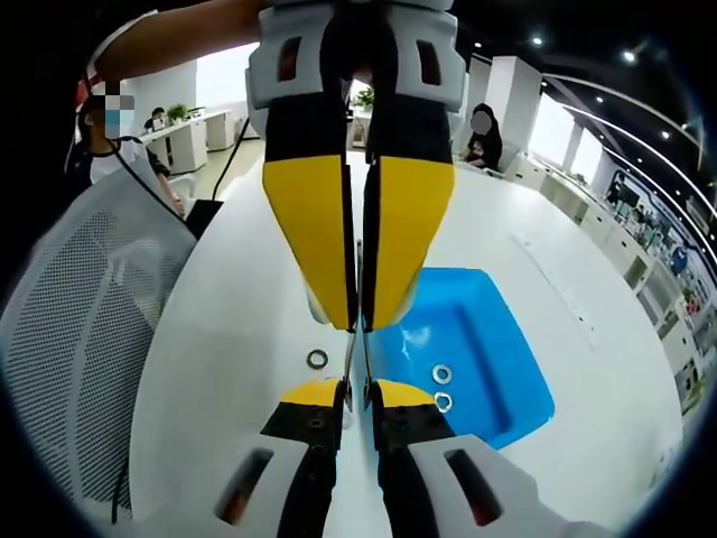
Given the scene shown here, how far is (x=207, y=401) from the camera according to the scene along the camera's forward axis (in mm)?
141

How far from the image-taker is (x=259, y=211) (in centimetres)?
35.7

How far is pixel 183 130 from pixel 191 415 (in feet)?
11.55

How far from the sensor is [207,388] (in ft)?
0.49

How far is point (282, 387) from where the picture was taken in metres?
0.17

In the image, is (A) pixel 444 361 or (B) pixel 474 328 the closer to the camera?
(A) pixel 444 361

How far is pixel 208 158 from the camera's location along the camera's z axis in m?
2.84

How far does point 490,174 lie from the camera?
173.6 cm

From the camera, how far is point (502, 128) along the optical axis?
2.90 meters

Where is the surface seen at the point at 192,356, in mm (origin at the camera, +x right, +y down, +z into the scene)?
(-154, 76, 166)

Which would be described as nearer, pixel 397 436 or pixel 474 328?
pixel 397 436

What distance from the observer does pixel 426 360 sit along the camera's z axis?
0.656 ft

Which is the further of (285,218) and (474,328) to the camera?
(474,328)

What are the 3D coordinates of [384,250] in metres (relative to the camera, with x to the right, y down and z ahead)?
(0.006, -0.006, 0.060)

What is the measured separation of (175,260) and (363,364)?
0.27 meters

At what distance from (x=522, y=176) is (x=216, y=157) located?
4599 millimetres

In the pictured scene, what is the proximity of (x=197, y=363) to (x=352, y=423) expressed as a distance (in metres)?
0.14

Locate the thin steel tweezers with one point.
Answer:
(348, 360)
